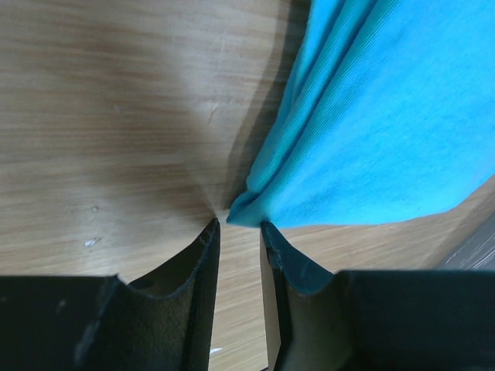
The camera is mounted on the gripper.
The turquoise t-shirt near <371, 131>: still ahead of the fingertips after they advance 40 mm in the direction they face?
no

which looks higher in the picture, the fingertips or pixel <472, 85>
pixel <472, 85>

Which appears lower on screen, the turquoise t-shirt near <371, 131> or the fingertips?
the fingertips

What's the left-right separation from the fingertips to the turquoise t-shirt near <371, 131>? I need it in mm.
54 mm to the right

